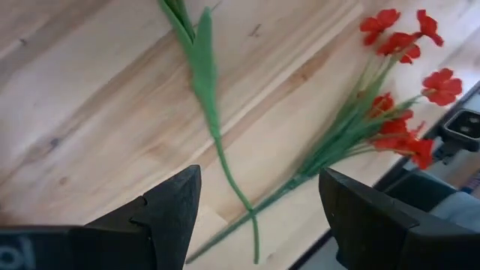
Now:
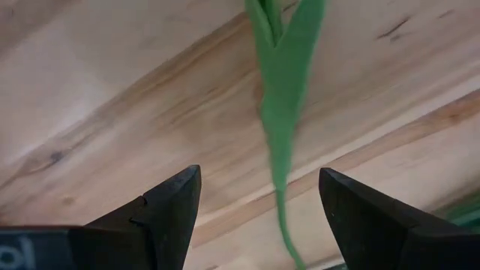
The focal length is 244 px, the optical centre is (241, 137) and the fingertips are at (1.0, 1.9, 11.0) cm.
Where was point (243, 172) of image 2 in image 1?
[191, 132]
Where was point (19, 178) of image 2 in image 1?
[23, 166]
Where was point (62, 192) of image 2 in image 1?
[58, 173]
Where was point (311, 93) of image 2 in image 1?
[220, 72]
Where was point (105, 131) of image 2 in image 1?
[93, 115]
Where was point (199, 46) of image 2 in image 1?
[149, 51]
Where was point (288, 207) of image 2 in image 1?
[226, 155]
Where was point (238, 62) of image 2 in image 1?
[174, 58]
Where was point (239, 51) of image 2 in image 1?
[173, 51]
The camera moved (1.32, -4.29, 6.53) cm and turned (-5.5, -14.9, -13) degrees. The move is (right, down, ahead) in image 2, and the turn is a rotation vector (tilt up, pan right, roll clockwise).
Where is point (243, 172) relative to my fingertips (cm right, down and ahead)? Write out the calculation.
Same point in image 1: (191, 132)
Lens distortion: small
Corrected for the turn = (191, 132) rotated by (5.5, 14.9, 13) degrees = (260, 105)
Shift in y = 105 − 172 = -67 px
Pixels from centre = 105 − 137 = -32 px
Depth = (focal length × move down − pixels from centre × move ahead) ÷ shift = (244 × (-4.29) − (-32) × 6.53) ÷ (-67) = (-1046.76 − (-208.96)) ÷ (-67) = -837.8 ÷ (-67) = 12.5 cm
Right of the camera = (x − centre x) × depth ÷ focal length = (243 − 241) × 12.5 ÷ 244 = 0.1 cm
Down from the camera = (y − centre y) × depth ÷ focal length = (172 − 137) × 12.5 ÷ 244 = 1.8 cm
Offset = (right, down, depth) − fingertips = (0.1, 1.8, 12.5) − (1.0, 1.9, 11.0) = (-0.9, -0.1, 1.5) cm
Between the fingers? no
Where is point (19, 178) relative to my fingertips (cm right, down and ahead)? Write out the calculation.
Same point in image 1: (23, 166)
Lens distortion: small
Corrected for the turn = (23, 166) rotated by (5.5, 14.9, 13) degrees = (118, 105)
Shift in x = 118 − 19 = 99 px
Pixels from centre = 118 − 241 = -123 px
Depth = (focal length × move right − pixels from centre × move ahead) ÷ shift = (244 × 1.32 − (-123) × 6.53) ÷ 99 = (322.08 − (-803.19)) ÷ 99 = 1125.27 ÷ 99 = 11.4 cm
Right of the camera = (x − centre x) × depth ÷ focal length = (19 − 241) × 11.4 ÷ 244 = -10.4 cm
Down from the camera = (y − centre y) × depth ÷ focal length = (178 − 137) × 11.4 ÷ 244 = 1.9 cm
Offset = (right, down, depth) − fingertips = (-10.4, 1.9, 11.4) − (1.0, 1.9, 11.0) = (-11.4, 0.0, 0.4) cm
Between the fingers? no
